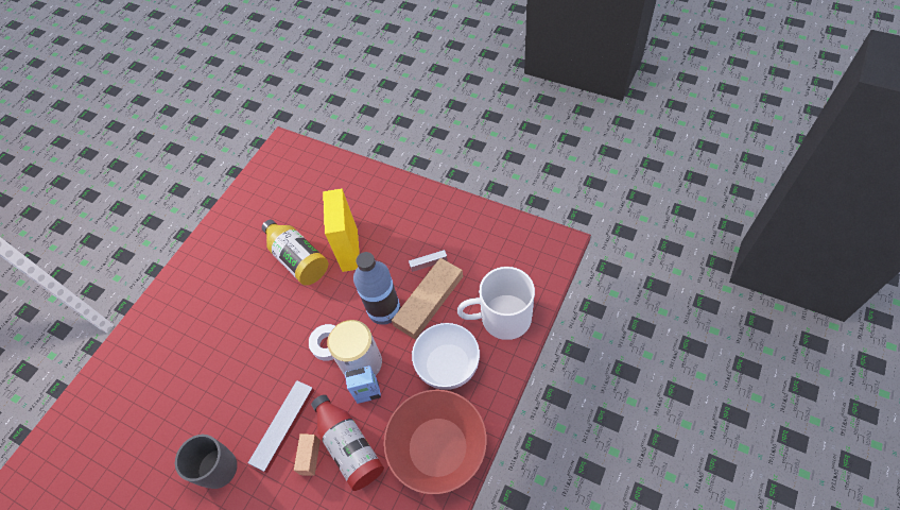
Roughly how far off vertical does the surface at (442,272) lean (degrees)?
approximately 90°
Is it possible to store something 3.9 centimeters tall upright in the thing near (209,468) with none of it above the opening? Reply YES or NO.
YES
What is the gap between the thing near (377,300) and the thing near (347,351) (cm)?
approximately 4.4 centimeters
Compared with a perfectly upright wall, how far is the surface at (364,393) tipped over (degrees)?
approximately 0°
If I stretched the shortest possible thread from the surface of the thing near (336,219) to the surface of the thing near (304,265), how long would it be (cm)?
approximately 2.1 centimeters
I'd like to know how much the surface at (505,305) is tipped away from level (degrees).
approximately 0°
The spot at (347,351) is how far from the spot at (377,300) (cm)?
approximately 10.6 centimeters
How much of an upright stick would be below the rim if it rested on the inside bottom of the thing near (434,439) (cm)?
approximately 4.7 centimeters
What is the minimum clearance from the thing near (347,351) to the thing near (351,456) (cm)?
approximately 4.7 centimeters
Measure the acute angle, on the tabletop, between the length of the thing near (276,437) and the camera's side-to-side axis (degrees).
approximately 65°
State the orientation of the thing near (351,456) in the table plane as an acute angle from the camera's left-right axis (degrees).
approximately 54°
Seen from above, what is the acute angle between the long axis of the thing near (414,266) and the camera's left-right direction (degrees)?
approximately 17°
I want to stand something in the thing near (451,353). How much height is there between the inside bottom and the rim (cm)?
approximately 4.8 centimeters
